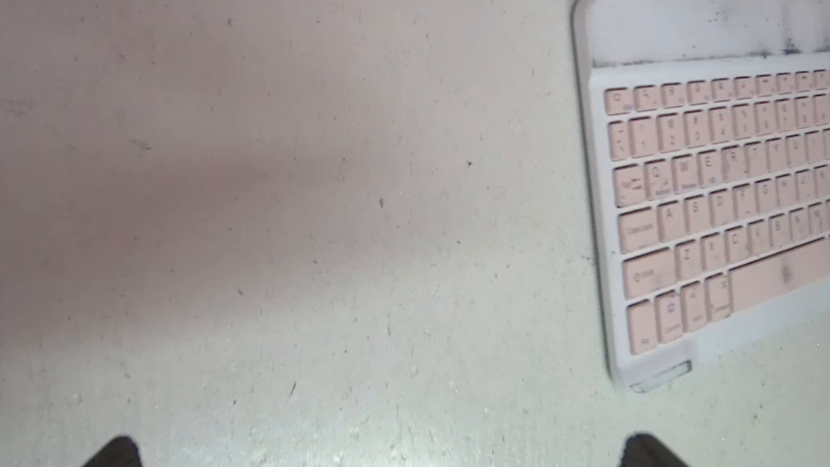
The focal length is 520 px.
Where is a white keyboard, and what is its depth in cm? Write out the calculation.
Position in the image: (743, 152)
Edge pixels: (736, 58), (764, 335)
Apparent size = sqrt((764 - 736)^2 + (335 - 58)^2) = 278 px
Physical size: about 12.4 cm
Depth = focal length * physical size / apparent size = 520 * 12.4 / 278 = 23.2 cm
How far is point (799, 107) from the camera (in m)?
0.265
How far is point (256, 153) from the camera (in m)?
0.151
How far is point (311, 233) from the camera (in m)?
0.157
